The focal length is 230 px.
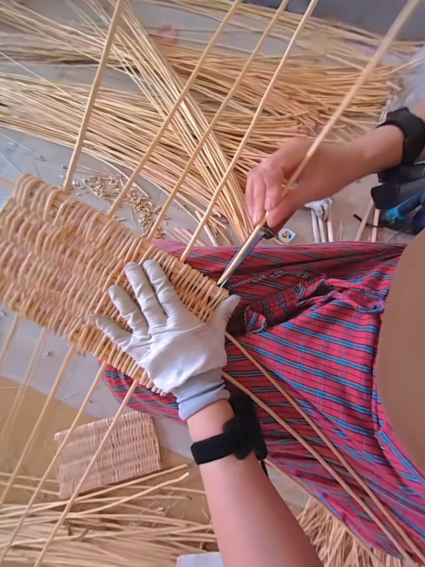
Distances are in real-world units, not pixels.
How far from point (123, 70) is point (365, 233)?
4.155ft

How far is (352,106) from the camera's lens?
3.234 ft

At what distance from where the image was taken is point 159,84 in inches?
39.35

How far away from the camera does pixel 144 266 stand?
0.948ft

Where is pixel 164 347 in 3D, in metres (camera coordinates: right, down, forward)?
(-0.057, 0.075, 0.272)

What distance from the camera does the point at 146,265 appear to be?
28.8cm

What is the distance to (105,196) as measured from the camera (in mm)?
915

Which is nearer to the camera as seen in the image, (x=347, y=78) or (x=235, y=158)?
(x=235, y=158)

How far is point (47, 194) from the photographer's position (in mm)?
278

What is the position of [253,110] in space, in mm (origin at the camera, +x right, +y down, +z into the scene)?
(173, -745, 1018)

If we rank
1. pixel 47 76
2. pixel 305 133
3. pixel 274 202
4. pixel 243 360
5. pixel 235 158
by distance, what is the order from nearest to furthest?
pixel 274 202, pixel 235 158, pixel 243 360, pixel 305 133, pixel 47 76

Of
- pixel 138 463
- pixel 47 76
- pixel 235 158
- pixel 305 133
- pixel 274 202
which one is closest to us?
pixel 274 202

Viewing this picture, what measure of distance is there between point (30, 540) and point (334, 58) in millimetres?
2072

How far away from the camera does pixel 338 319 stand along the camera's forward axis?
1.027ft

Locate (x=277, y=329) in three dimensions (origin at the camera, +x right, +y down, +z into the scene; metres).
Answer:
(0.085, 0.061, 0.313)

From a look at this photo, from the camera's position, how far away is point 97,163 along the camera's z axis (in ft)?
3.13

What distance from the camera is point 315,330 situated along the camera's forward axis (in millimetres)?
314

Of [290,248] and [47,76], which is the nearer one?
[290,248]

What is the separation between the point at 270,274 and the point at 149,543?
33.24 inches

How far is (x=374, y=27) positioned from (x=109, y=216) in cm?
161.3

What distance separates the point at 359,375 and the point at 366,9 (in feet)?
5.17

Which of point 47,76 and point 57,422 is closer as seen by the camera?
point 57,422

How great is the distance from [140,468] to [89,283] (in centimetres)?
67.7
